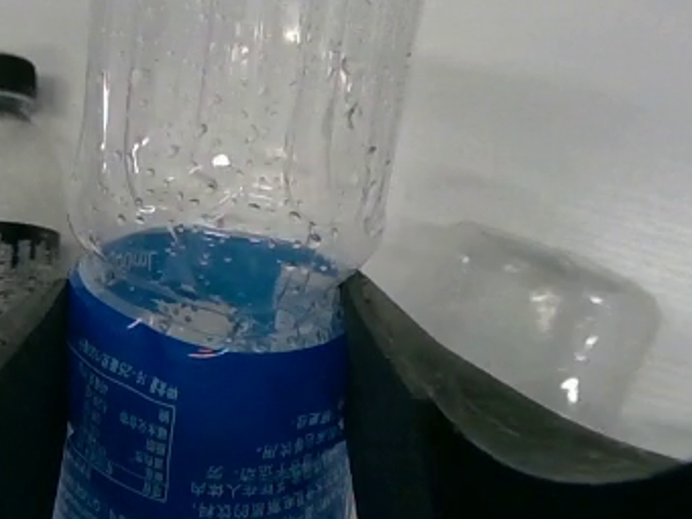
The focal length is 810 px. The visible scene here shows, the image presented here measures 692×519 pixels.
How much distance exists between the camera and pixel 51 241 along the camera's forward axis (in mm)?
289

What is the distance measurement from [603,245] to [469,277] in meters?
0.049

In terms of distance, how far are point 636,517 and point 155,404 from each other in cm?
8.6

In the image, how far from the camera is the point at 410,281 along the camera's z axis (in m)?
0.312

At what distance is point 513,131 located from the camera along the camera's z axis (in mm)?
311

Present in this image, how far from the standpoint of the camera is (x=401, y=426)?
0.085m

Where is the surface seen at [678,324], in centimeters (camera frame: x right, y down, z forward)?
(11.7, 2.2, 30.5)

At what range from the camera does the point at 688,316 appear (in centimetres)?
30.4

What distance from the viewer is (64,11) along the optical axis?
0.327 meters

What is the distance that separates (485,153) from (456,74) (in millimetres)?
33

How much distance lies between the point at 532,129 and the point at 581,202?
0.106 feet

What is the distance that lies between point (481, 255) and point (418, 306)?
0.030 metres

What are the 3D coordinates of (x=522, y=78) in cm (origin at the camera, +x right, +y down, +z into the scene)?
(6.6, -6.9, 31.1)

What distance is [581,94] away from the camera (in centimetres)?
30.9

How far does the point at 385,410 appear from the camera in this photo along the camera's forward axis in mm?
90

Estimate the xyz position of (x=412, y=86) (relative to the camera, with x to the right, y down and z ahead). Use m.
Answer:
(0.025, -0.067, 0.314)

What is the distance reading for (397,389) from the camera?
98 mm
